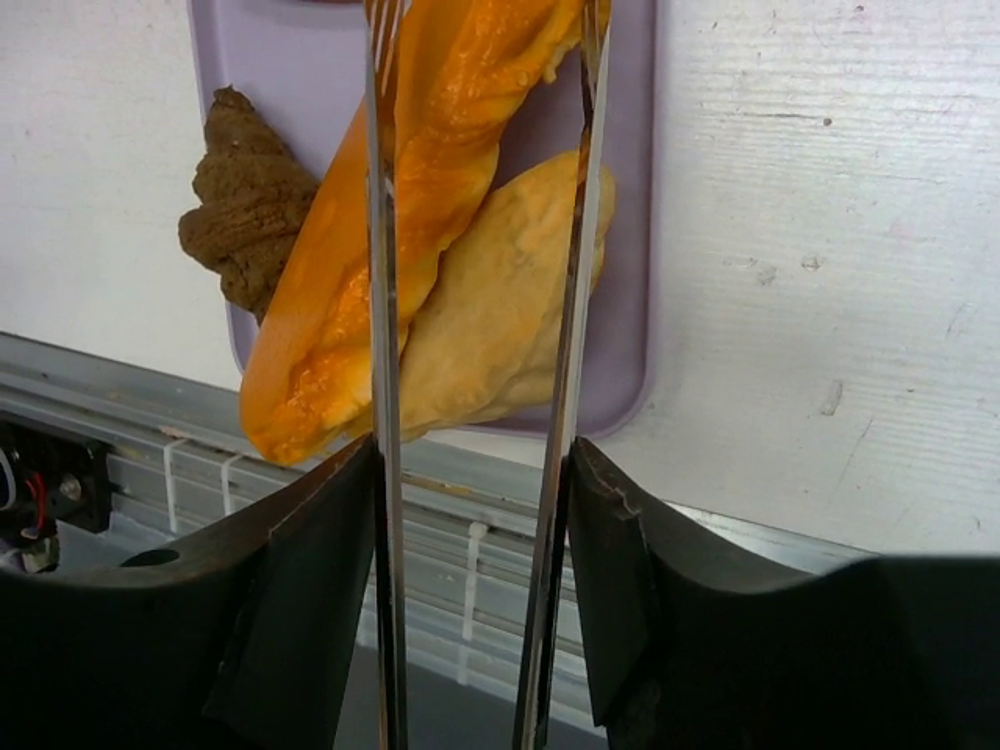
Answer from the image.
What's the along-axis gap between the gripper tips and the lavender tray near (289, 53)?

Approximately 21.5 centimetres.

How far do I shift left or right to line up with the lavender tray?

Left by 9.3 centimetres.

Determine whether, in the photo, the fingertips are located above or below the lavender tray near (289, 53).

Below.

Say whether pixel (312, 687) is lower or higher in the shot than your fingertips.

Lower.

